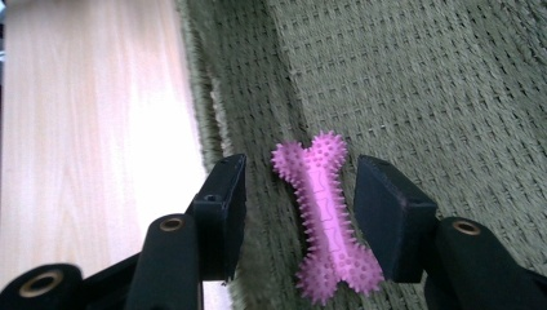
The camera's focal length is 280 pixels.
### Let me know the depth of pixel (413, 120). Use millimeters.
235 mm

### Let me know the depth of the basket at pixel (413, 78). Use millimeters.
245 mm

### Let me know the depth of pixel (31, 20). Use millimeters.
333 mm

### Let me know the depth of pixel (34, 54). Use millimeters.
318 mm

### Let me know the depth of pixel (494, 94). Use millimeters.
232 mm

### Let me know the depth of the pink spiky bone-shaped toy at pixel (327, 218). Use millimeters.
195 mm

